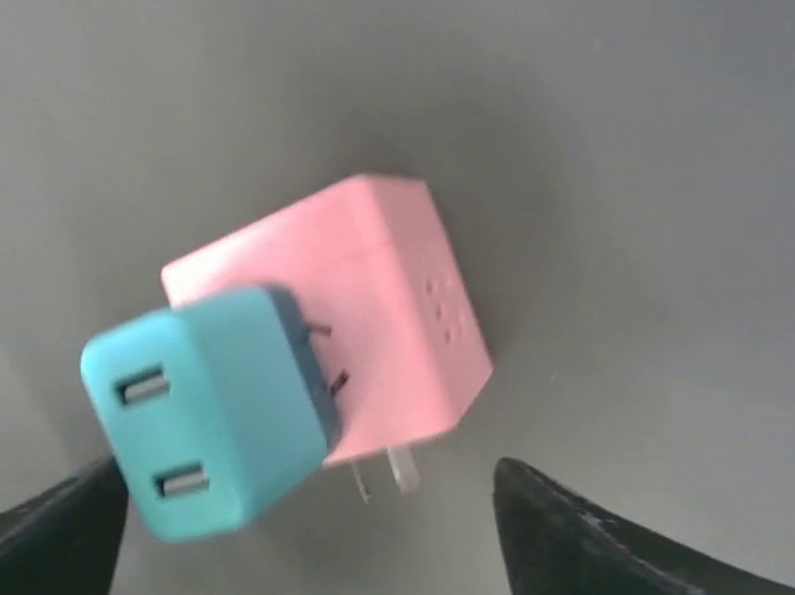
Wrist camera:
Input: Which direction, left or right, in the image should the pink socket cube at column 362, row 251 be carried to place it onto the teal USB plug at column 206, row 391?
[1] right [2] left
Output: 2
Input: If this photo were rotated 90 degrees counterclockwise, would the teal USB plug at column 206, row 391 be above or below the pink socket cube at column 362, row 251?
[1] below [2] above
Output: 1
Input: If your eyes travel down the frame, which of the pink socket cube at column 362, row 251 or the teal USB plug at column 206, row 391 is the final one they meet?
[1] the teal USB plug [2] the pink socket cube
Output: 1
